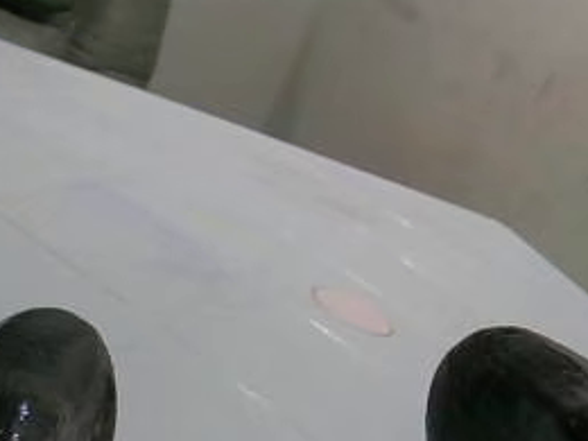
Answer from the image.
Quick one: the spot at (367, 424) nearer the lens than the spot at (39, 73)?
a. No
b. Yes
b. Yes
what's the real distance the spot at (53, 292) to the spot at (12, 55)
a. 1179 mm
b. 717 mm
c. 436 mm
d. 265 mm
c. 436 mm
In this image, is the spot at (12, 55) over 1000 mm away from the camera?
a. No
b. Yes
a. No
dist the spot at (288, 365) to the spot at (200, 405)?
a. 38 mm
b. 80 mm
b. 80 mm
